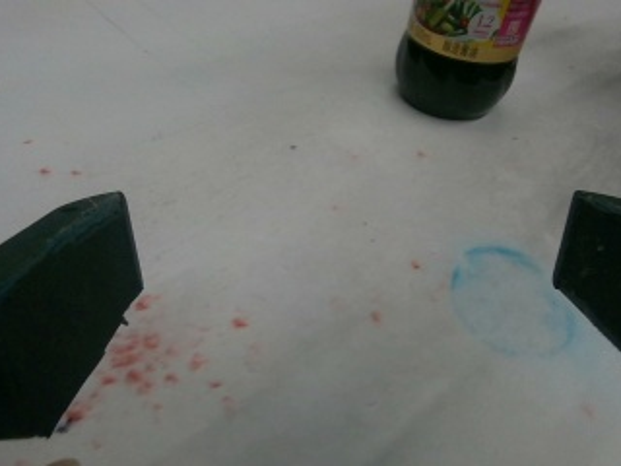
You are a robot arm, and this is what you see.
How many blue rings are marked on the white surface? There is one blue ring on the surface.
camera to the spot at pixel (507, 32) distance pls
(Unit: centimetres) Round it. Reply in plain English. 20 cm or so.
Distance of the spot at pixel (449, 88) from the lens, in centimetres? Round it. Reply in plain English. About 22 cm.
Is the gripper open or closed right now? The gripper is open, with a wide gap between its two dark fingers.
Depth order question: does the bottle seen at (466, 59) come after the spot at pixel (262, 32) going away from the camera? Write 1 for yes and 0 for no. 0
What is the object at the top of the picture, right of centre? It is a dark bottle with a colourful label, only its lower part in view.
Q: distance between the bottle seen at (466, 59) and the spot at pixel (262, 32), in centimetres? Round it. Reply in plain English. Roughly 15 cm in a straight line.
